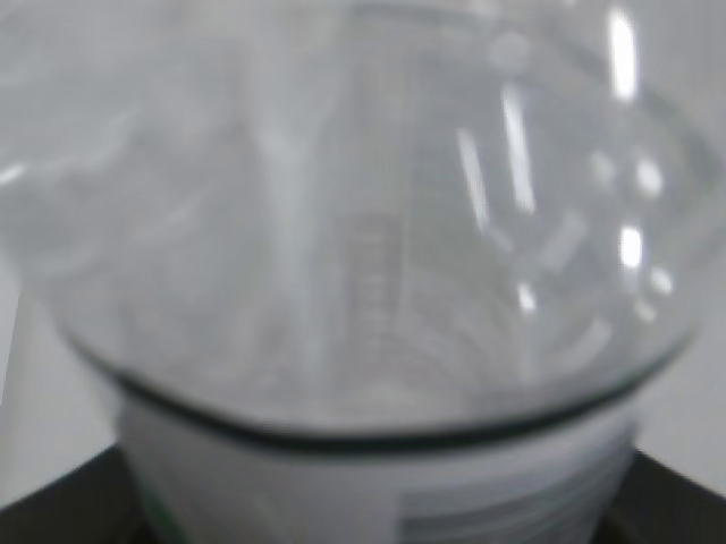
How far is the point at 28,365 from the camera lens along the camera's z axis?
414mm

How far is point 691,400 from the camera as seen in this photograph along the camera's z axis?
0.34 meters

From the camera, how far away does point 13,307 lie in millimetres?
428

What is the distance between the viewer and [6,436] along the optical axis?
1.280 feet

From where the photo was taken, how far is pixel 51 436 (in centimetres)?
39.7

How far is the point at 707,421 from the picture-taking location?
0.33 metres
